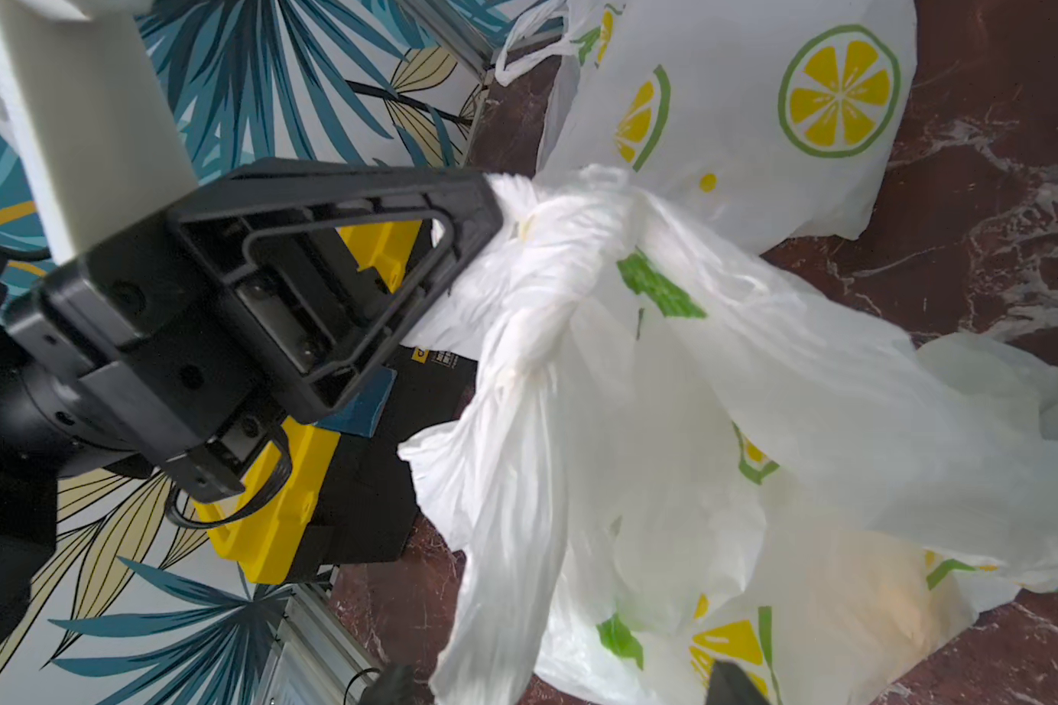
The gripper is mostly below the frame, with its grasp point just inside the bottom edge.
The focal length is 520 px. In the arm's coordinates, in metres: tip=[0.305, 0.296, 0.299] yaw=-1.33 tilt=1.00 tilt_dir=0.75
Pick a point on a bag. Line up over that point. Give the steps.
Bag: at (739, 65)
Where the gripper would land: (846, 635)
Offset right in the image ~ 0.013 m (measured in the arm's xy plane; from this camera angle, the point appears left of the landing spot)
Offset up in the image ~ 0.307 m
Image right, in the arm's axes = (cos(yaw), sin(yaw)) = (cos(-1.33), sin(-1.33)) = (0.238, -0.971)
Image up, in the arm's axes = (-sin(yaw), cos(yaw)) = (0.971, 0.238)
Move = offset right * image right + offset up * image up = 0.013 * (0.238, -0.971) + 0.307 * (0.971, 0.238) = (0.301, 0.060) m
Target = tip + move = (0.305, 0.296) + (0.301, 0.060) = (0.606, 0.356) m
Distance to move = sqrt(0.301**2 + 0.060**2) = 0.307 m
Already lined up (within 0.02 m)? 0.307 >= 0.02, so no
